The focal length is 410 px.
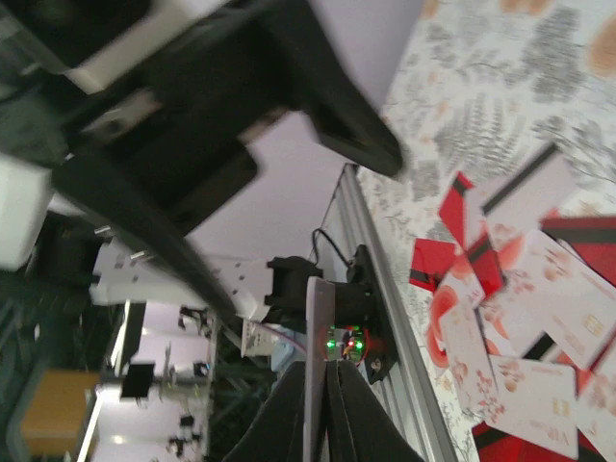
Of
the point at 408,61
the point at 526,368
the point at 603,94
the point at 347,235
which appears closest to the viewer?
the point at 603,94

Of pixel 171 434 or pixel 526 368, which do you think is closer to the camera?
pixel 526 368

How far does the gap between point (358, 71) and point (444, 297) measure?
0.419m

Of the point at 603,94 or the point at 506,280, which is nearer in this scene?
the point at 603,94

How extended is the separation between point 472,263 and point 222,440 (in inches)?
134.46

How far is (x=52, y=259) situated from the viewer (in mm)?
430

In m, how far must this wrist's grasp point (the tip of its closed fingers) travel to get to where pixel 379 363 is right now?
0.429

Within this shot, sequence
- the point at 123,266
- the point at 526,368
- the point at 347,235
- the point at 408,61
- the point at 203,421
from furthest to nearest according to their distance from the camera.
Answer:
the point at 203,421
the point at 347,235
the point at 408,61
the point at 123,266
the point at 526,368

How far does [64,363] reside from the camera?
435.0cm

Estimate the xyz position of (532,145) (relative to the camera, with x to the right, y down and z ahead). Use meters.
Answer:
(0.178, -0.068, 0.322)

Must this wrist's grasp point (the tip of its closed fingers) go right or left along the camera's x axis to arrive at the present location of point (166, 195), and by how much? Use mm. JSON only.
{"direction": "left", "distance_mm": 68}

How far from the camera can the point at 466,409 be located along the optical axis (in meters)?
0.350

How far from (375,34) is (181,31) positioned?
1.763ft

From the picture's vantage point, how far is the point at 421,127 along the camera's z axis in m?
0.514

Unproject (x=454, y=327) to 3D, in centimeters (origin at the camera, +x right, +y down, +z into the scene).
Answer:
(13.6, 9.0, 37.7)

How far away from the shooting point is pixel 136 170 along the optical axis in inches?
7.11

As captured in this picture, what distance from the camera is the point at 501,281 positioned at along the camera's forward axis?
0.328 m

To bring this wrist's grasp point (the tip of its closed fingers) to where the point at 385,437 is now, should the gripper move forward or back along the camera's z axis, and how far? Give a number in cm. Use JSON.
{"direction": "back", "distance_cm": 3.7}

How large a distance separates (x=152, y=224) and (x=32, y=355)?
4924mm

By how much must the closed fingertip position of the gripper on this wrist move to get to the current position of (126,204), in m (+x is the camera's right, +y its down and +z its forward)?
(-0.065, -0.044, 0.044)

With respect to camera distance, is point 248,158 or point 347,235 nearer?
point 248,158

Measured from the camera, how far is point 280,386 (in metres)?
0.078

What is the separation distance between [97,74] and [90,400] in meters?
4.163

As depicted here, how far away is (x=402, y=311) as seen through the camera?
0.486m

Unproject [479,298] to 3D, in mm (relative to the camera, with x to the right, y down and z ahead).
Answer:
(148, 58, 349)

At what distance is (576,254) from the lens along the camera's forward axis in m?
0.265

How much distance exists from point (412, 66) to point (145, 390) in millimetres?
3183
